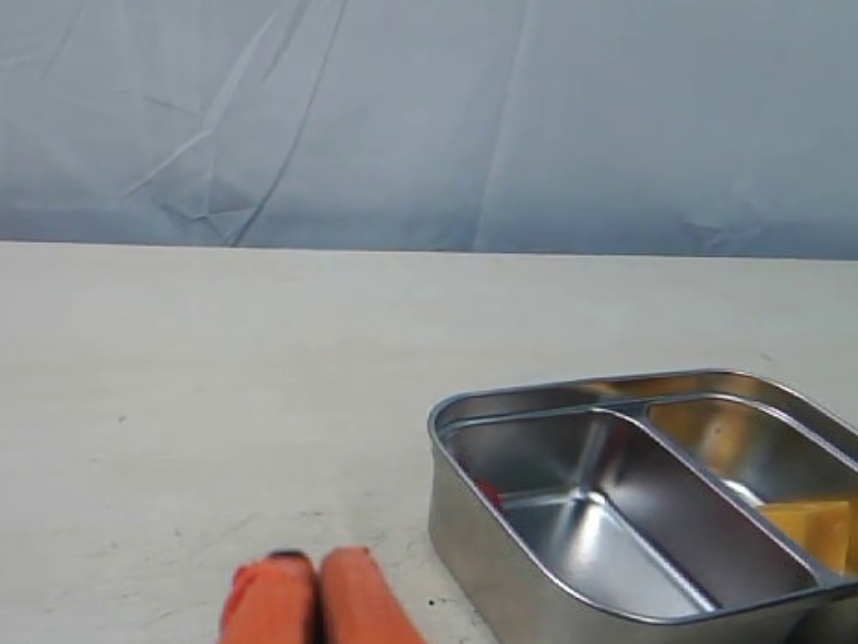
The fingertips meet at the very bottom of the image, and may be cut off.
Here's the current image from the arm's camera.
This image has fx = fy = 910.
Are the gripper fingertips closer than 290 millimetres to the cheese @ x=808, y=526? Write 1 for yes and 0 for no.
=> 0
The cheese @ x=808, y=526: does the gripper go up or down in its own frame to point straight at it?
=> down
